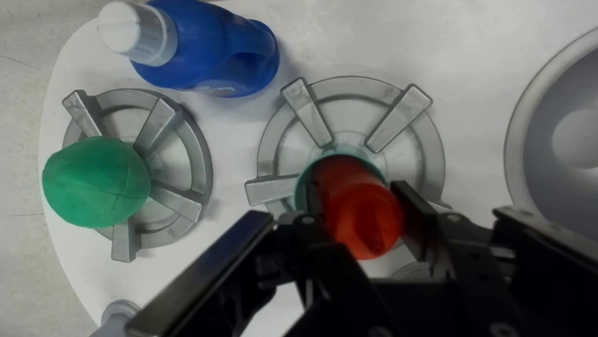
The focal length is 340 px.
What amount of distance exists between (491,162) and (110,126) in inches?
11.33

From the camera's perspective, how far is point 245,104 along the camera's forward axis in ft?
0.839

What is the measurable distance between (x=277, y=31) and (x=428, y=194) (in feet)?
0.523

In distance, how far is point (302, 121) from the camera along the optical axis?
0.746ft

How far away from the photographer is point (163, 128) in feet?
0.826

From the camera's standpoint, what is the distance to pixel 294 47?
24.9 centimetres

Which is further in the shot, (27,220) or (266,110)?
(27,220)

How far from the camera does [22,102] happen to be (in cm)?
81.4

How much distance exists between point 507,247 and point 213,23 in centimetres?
15.9

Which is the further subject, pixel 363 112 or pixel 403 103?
pixel 363 112

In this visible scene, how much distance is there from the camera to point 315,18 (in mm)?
247

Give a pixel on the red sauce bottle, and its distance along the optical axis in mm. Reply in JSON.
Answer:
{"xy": [366, 220], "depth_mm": 142}

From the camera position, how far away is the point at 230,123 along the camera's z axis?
0.261m

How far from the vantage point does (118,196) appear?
0.721 ft

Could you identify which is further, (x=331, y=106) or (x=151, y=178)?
(x=151, y=178)

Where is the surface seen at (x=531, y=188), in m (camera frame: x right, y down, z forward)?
(0.157, 0.013, 0.232)

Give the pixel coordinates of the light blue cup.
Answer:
(300, 193)

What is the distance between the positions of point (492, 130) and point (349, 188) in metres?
0.141

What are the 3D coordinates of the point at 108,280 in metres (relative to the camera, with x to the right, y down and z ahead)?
(-0.175, 0.101, 0.314)
